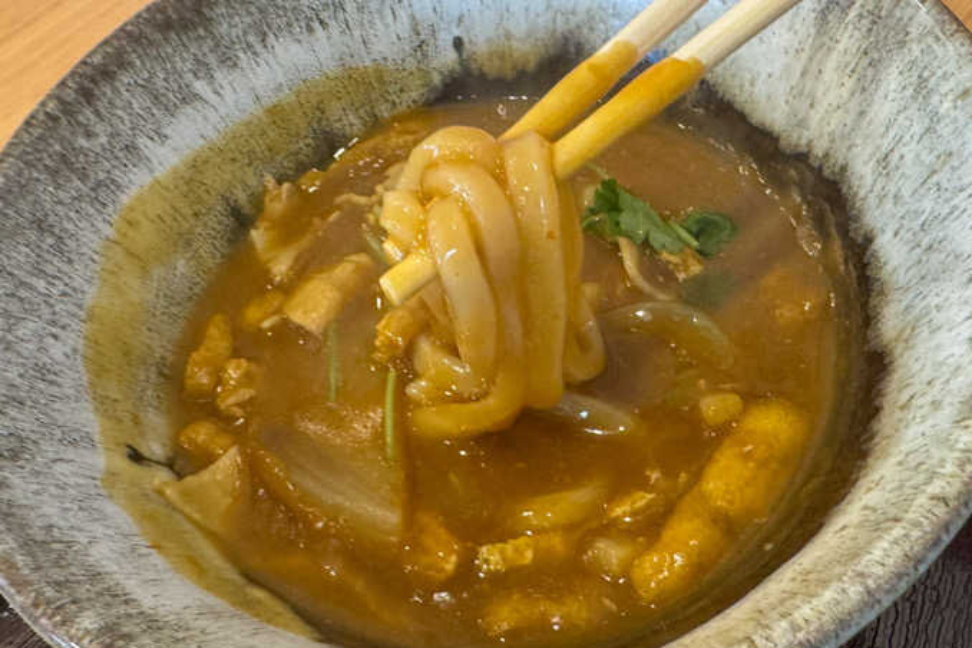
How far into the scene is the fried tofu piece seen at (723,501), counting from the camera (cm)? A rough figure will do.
26 centimetres

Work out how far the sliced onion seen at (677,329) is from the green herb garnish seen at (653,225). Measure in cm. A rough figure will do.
3 centimetres

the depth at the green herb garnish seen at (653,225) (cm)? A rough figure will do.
30 centimetres

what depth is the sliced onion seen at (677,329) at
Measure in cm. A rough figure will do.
29 centimetres

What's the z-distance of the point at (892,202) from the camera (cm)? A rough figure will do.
27 centimetres

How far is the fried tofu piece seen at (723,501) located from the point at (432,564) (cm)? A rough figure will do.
5 centimetres

